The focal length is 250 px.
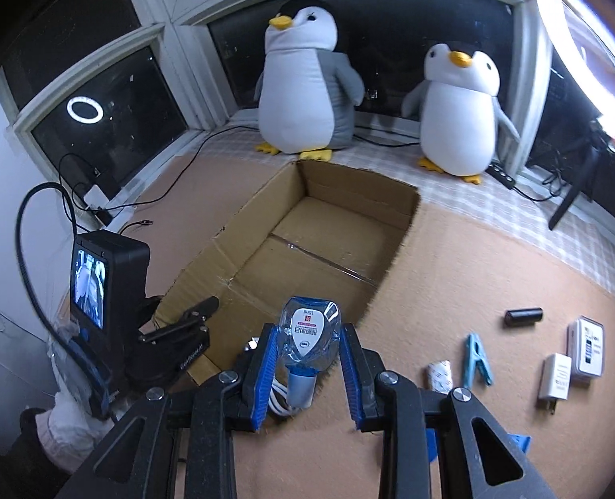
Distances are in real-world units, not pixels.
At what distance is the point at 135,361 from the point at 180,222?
30.0 cm

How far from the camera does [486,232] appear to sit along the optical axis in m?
0.257

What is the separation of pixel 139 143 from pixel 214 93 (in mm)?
236

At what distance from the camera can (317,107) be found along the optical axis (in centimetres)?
34.4

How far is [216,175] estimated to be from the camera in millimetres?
444

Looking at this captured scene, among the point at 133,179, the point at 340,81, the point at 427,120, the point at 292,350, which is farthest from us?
the point at 133,179

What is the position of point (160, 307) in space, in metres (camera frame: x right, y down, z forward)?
(-0.148, 0.056, 0.211)

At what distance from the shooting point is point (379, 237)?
0.275 meters

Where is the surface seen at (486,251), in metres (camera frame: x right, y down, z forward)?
(0.217, -0.002, 0.243)

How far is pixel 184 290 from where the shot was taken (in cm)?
23.3

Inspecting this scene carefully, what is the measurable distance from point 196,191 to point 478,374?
50.7cm

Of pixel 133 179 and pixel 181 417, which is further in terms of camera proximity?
pixel 133 179

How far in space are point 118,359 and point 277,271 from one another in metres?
0.193

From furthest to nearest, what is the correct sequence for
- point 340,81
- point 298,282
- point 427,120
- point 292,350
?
point 340,81
point 427,120
point 298,282
point 292,350

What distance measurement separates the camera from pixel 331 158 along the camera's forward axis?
40.2cm

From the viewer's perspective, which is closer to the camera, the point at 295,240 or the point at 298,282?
the point at 298,282

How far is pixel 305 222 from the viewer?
12.27 inches

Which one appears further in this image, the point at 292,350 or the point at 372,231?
the point at 372,231

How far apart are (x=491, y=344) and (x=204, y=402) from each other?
25.4cm

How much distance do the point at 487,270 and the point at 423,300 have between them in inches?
3.73

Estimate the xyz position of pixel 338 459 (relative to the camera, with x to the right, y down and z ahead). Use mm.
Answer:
(27, 181, 154)

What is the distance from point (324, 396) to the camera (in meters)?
0.193

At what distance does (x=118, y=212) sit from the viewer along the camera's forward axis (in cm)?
41.6
